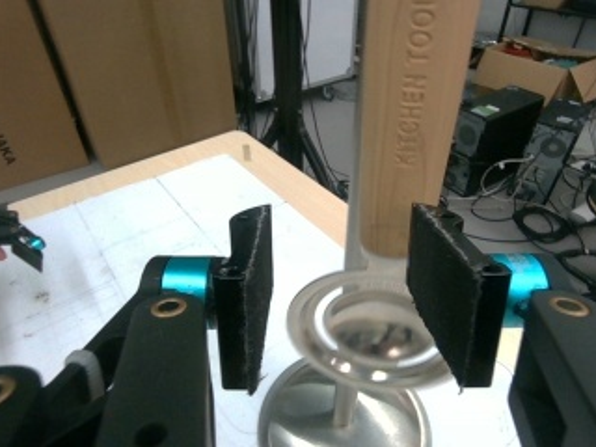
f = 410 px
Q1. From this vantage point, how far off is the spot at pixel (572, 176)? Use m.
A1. 1.821 m from the camera.

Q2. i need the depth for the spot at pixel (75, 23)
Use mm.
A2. The depth is 1585 mm.

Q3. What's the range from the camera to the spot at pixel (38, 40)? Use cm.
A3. It's about 160.0 cm away.

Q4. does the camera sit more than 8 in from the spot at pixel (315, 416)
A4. Yes

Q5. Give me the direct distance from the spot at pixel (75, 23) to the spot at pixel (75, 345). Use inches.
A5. Somewhere around 63.6 in.

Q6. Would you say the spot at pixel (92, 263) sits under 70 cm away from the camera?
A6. Yes

